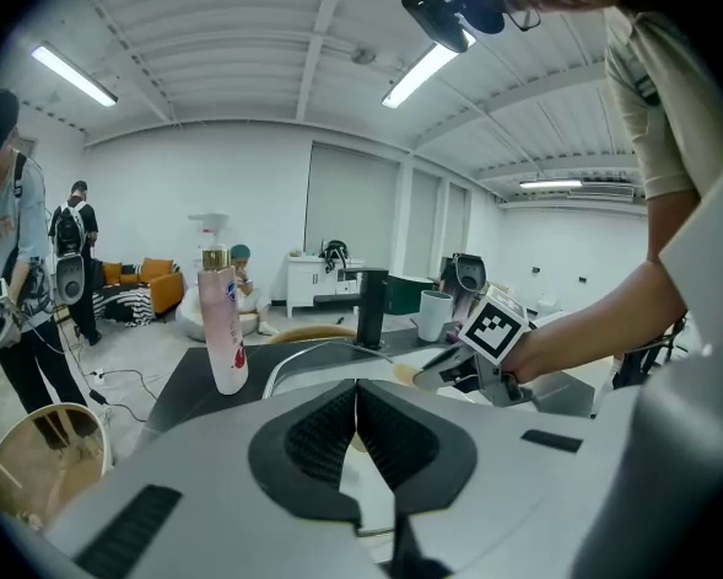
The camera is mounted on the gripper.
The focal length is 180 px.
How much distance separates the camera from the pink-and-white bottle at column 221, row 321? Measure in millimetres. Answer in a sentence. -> The distance from the camera to the pink-and-white bottle at column 221, row 321 is 206 mm.
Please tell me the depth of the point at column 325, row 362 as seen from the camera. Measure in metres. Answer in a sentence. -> The camera sees the point at column 325, row 362 at a depth of 0.362 m.
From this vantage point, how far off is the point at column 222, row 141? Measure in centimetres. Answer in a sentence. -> The point at column 222, row 141 is at a depth of 178.0 cm.
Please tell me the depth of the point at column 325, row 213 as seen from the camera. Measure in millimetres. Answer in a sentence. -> The distance from the camera to the point at column 325, row 213 is 2722 mm.
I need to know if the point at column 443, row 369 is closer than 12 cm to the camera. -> no
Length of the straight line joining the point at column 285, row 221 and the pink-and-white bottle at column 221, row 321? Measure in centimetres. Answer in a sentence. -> A string stretched from the point at column 285, row 221 to the pink-and-white bottle at column 221, row 321 would measure 263.0 cm.
